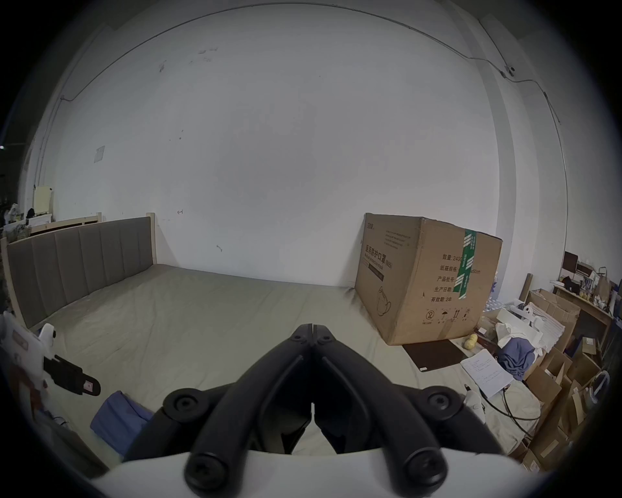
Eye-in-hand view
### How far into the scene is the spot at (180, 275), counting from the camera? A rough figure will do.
about 99 centimeters

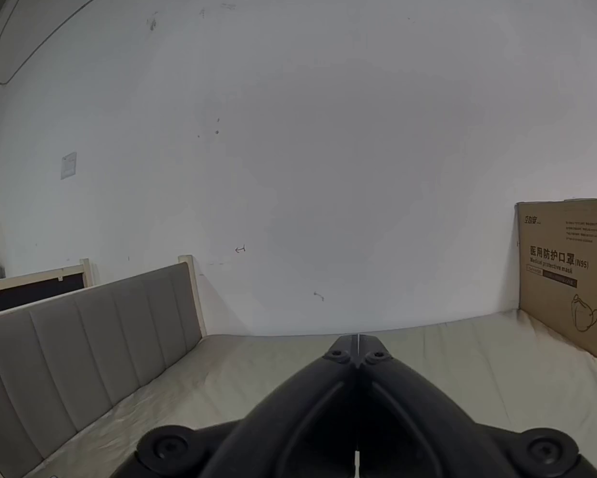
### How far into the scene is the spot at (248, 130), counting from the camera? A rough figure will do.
about 117 centimeters

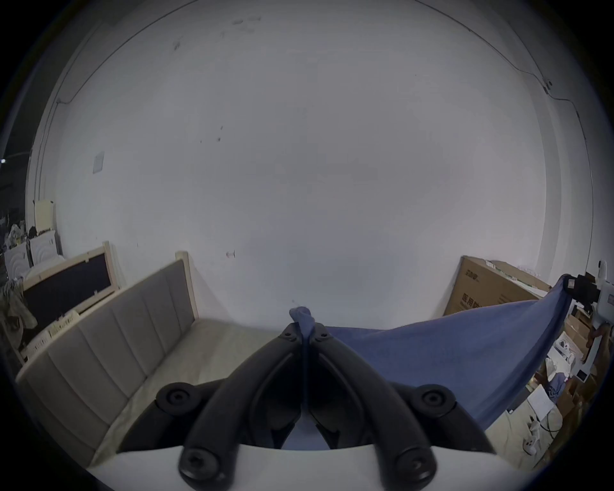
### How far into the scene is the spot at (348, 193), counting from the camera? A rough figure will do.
about 75 centimeters

